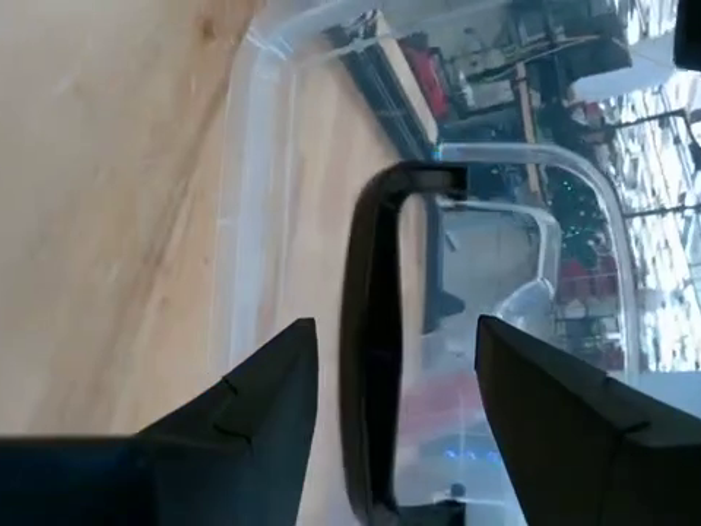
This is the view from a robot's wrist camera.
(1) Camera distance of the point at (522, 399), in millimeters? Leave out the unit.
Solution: 82
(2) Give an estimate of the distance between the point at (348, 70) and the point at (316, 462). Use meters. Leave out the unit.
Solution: 0.401
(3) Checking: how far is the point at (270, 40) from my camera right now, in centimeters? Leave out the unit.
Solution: 39.5
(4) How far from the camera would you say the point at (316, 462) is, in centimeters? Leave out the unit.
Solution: 36.7
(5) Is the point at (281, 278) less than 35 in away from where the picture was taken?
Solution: yes
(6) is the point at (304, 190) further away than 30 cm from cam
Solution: yes
